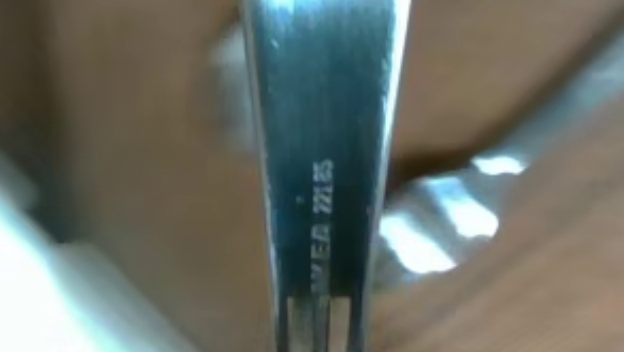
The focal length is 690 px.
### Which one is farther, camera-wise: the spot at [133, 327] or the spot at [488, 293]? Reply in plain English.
Looks like the spot at [133, 327].

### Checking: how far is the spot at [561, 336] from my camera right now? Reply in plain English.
Around 0.244 m.

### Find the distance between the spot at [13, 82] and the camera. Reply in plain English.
I'd estimate 0.265 m.

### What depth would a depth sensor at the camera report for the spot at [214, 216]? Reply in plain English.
About 0.263 m.

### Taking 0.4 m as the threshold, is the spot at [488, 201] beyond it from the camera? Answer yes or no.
No

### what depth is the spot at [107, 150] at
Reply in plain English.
Close to 0.265 m.

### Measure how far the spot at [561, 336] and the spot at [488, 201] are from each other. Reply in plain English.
That's roughly 0.055 m.

